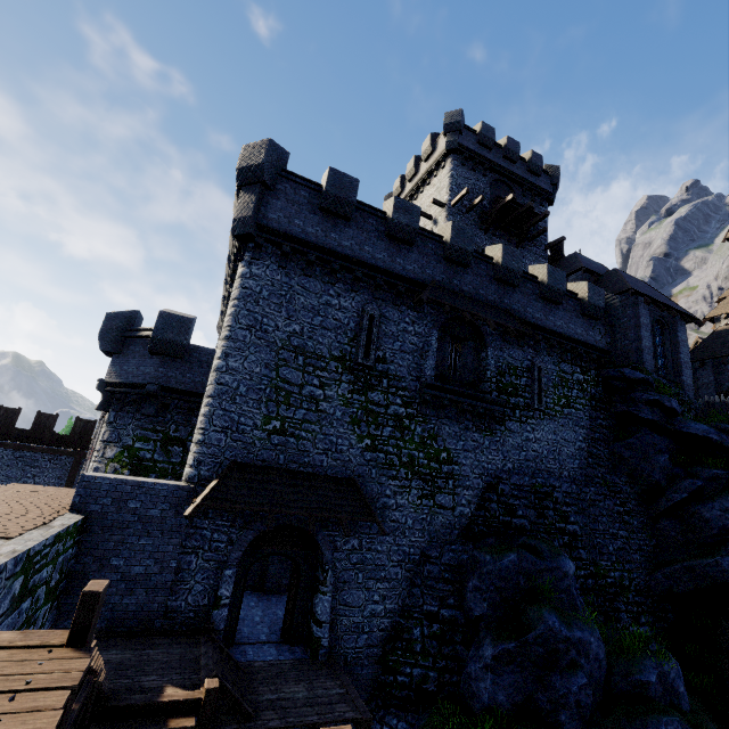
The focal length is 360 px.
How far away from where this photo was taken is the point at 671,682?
11.9m

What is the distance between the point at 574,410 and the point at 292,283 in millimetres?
15410

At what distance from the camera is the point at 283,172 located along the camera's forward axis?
14422 millimetres

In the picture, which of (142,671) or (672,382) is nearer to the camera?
(142,671)

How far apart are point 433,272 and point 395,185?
22.2 m

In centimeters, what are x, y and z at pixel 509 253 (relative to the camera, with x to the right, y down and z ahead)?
(713, -546, 1791)

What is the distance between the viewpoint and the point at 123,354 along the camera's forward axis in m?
16.6

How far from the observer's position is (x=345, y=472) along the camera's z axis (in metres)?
13.3

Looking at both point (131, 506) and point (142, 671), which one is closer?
point (142, 671)

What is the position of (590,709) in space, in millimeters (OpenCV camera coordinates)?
(6494, 9896, 10469)

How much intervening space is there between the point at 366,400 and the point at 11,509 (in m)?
10.5

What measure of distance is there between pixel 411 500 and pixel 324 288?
897cm

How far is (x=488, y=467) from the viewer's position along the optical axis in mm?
15852

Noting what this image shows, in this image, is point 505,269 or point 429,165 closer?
point 505,269

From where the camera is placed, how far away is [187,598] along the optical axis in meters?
10.6

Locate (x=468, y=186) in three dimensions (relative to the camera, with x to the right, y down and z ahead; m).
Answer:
(7.81, -13.35, 27.30)

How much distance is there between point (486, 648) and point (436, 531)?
3.90m

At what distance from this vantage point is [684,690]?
12.2m

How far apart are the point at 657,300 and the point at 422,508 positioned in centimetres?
2075

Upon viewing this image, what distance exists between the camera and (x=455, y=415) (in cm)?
1573

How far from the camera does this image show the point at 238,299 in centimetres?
1318

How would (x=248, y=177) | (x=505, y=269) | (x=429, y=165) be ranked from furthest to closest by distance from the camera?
(x=429, y=165)
(x=505, y=269)
(x=248, y=177)

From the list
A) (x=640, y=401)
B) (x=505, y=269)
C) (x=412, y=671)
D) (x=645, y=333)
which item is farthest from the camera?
(x=645, y=333)
